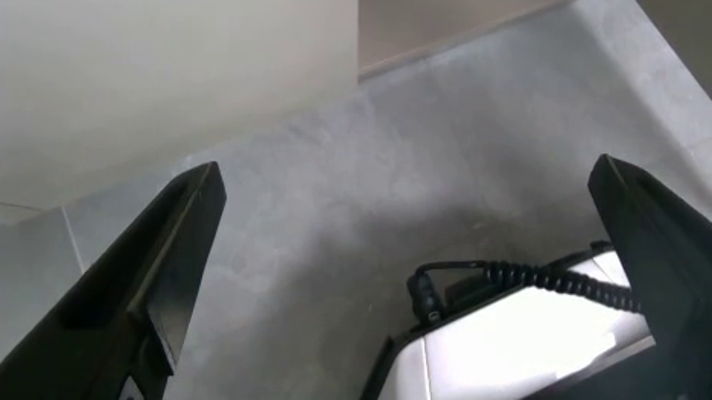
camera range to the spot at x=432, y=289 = 48 centimeters
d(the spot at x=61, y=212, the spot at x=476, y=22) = 60 centimeters
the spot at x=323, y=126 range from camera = 70 centimeters
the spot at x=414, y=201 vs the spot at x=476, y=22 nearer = the spot at x=476, y=22
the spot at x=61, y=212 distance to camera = 68 centimeters
